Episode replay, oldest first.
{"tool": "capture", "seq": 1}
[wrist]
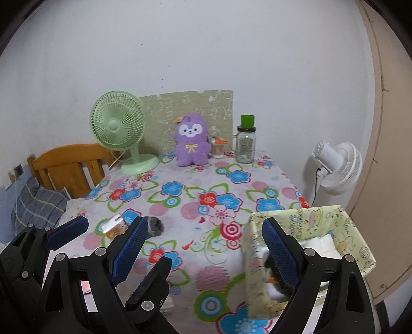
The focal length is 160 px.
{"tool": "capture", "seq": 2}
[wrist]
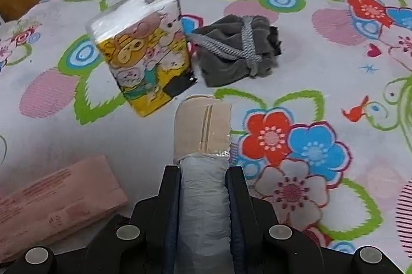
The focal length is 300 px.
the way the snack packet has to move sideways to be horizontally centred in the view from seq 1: right.
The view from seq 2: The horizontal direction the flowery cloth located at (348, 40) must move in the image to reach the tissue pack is left.
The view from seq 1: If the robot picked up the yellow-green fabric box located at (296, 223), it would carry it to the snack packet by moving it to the left in the frame.
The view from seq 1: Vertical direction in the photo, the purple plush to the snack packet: down.
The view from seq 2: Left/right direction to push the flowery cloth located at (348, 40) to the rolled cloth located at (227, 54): left.
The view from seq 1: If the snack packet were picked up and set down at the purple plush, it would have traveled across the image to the right.
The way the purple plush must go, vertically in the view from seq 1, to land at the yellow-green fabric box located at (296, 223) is down.
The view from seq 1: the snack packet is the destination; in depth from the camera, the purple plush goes closer
